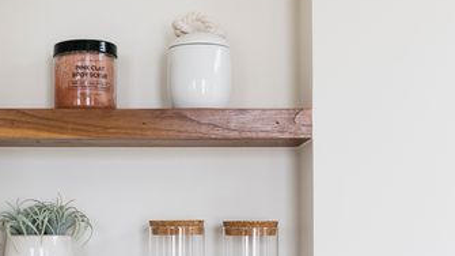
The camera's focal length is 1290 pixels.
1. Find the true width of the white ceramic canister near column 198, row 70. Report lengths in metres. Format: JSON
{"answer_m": 0.07}
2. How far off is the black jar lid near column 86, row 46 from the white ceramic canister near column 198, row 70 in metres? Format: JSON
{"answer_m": 0.13}
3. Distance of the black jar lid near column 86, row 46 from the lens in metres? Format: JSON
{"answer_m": 1.46}
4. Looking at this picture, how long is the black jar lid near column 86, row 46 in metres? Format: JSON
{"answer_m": 0.07}
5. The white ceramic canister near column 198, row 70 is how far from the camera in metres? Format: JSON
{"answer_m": 1.46}
